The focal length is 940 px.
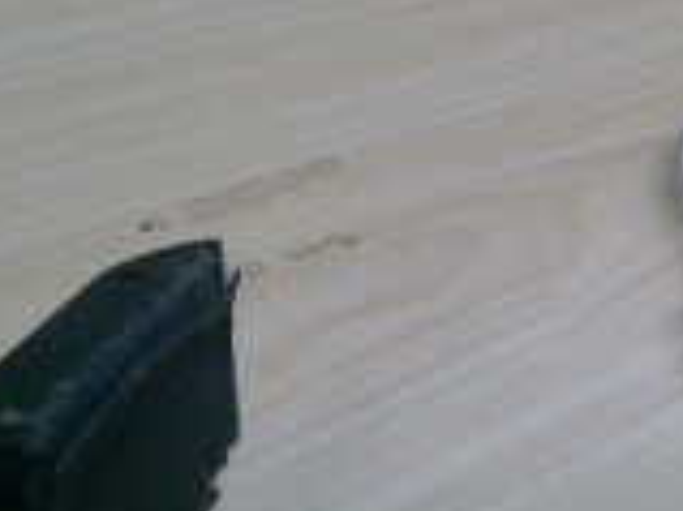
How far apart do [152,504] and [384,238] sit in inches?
5.88

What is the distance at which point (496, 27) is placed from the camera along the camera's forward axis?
285 mm

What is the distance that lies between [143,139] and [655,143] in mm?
135

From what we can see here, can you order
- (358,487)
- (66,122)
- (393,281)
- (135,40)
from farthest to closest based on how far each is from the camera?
(135,40), (66,122), (393,281), (358,487)

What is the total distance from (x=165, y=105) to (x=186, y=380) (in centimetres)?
18.6

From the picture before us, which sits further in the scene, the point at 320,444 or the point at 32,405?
the point at 320,444

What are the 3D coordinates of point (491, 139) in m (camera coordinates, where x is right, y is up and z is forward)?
(0.041, 0.031, 0.249)

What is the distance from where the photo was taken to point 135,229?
9.04 inches

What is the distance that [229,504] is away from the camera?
180mm

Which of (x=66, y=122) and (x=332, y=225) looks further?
(x=66, y=122)

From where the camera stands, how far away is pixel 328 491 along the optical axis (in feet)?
0.593

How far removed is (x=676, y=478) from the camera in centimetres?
17.8

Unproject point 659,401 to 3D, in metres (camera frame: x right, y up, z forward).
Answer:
(0.067, -0.031, 0.190)

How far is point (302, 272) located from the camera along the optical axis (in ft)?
0.716

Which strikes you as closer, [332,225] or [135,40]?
[332,225]

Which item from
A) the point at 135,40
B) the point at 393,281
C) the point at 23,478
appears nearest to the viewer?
the point at 23,478

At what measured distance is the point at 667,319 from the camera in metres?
0.205

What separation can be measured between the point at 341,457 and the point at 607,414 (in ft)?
0.181

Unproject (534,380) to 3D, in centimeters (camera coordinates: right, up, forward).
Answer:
(4.1, -2.7, 19.5)

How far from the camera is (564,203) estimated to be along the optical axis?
0.231 m

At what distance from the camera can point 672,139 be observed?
248 millimetres

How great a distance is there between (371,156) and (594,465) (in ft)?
0.336

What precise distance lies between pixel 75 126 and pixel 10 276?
0.051m
